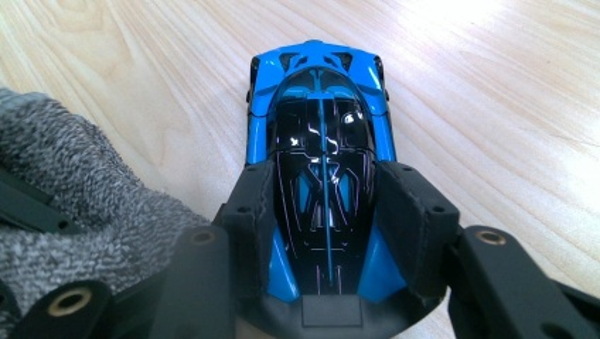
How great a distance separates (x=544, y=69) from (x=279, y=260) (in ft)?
0.624

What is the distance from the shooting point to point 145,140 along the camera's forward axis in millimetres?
162

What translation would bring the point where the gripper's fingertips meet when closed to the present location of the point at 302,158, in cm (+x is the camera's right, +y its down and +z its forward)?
(-0.8, -1.2, 0.2)

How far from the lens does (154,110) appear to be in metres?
0.172

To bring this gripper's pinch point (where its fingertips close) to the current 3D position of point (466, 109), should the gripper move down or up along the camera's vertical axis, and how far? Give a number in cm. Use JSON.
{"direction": "up", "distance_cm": 4.1}

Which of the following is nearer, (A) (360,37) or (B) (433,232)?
(B) (433,232)

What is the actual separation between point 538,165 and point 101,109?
23.2 cm

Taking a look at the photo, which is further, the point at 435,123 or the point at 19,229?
the point at 435,123

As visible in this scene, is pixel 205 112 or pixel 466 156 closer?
pixel 466 156

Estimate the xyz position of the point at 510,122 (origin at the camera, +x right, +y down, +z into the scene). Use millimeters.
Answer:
(111, -25, 159)

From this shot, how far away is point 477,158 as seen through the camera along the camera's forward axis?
5.87 inches

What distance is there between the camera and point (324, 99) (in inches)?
5.04

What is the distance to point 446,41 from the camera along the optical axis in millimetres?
194

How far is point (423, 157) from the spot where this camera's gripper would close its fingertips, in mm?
66

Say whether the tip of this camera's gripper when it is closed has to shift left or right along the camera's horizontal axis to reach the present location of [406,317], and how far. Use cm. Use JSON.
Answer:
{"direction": "right", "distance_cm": 1.9}

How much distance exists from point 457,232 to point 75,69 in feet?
0.750

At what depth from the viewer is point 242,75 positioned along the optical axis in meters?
0.184

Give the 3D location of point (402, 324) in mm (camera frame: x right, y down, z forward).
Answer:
(27, 41, 80)

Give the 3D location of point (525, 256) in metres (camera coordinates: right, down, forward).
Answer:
(0.046, 0.017, 0.062)

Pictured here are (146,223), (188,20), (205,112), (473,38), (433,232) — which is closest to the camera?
(433,232)

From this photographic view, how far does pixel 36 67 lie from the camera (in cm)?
19.5

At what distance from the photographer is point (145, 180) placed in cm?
15.0

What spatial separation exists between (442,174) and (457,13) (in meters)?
0.132

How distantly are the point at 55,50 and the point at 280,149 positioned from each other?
0.622 ft

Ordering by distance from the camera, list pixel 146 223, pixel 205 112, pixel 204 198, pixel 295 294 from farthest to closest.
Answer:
pixel 205 112
pixel 204 198
pixel 146 223
pixel 295 294

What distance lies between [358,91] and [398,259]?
8.5cm

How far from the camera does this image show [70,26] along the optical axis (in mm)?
215
